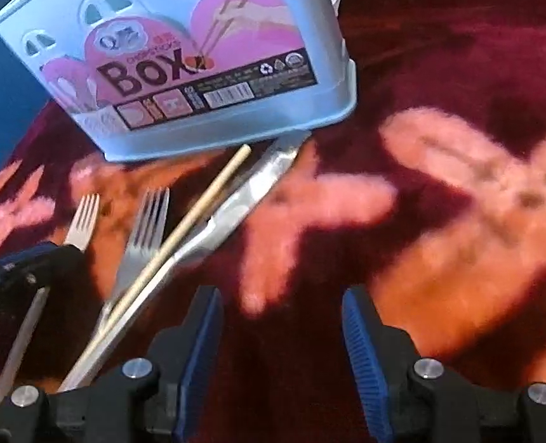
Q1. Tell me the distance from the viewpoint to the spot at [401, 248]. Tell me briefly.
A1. Depth: 0.150 meters.

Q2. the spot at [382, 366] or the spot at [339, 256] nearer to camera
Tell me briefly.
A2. Should be the spot at [382, 366].

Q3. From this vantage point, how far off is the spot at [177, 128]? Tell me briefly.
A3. 0.230 meters, roughly.

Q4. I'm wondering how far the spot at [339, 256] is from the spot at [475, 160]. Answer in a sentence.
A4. I get 0.081 meters.

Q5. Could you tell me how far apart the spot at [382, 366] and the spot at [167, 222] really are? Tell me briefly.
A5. Around 0.151 meters, point to point.

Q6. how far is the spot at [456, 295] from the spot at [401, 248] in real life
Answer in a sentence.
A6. It's about 0.031 meters.

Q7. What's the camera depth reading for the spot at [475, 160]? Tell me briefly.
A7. About 0.166 meters from the camera.

